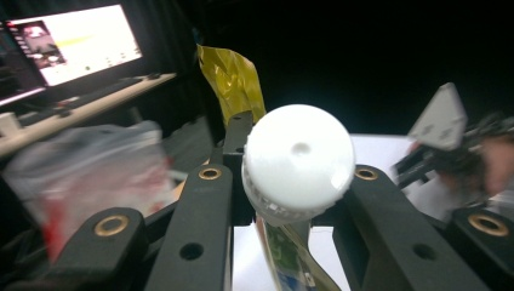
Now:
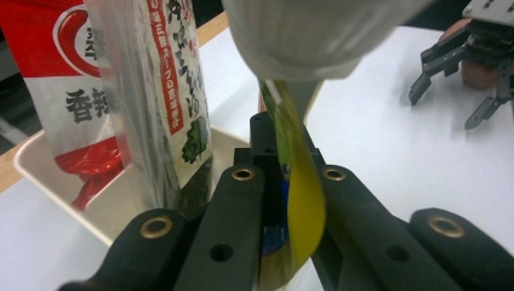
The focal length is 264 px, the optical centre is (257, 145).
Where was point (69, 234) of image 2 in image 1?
out of view
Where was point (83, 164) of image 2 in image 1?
out of view
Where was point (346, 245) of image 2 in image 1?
on the gripper
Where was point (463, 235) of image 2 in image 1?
on the gripper
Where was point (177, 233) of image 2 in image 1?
on the gripper
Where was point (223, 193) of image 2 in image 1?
on the gripper
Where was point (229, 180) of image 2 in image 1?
on the gripper
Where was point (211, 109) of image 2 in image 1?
hidden
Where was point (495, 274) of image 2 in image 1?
on the gripper
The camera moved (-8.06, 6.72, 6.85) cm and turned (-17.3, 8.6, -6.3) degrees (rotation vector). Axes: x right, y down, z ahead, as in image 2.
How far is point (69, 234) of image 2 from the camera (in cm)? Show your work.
Same point in image 1: out of view, so can't triangulate
Depth ≈ 25.6 cm
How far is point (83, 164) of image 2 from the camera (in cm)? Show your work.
Same point in image 1: out of view, so can't triangulate
Depth ≈ 21.0 cm
